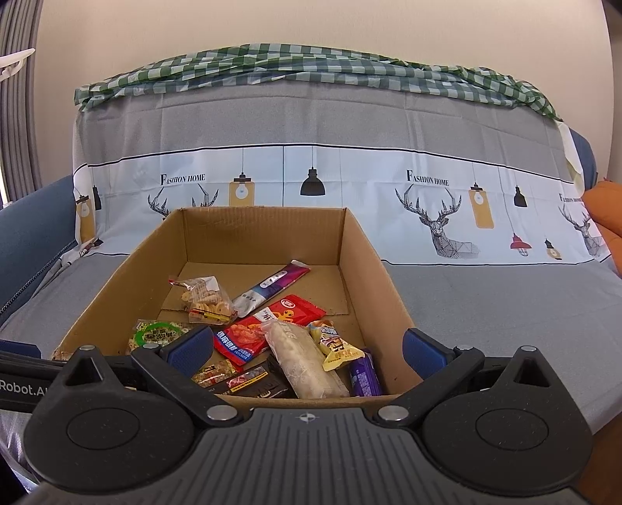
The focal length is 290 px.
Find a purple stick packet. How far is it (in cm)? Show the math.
Pixel: (364, 377)
Edges: (350, 378), (374, 371)
Span in the image = √((374 − 350)² + (378 − 371)²) = 25 px
Physical span ≈ 2.4 cm
Distance = focal length × physical span ÷ span in the image = 290 × 2.4 ÷ 25 = 27.8 cm
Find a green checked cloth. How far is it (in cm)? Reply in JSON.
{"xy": [249, 63], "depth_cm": 59.9}
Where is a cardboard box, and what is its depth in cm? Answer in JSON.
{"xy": [240, 246], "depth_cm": 48.2}
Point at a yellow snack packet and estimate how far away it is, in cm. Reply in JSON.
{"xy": [338, 351], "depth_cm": 26.8}
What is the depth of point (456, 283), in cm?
50.3
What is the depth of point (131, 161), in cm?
63.4
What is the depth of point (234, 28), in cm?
67.2
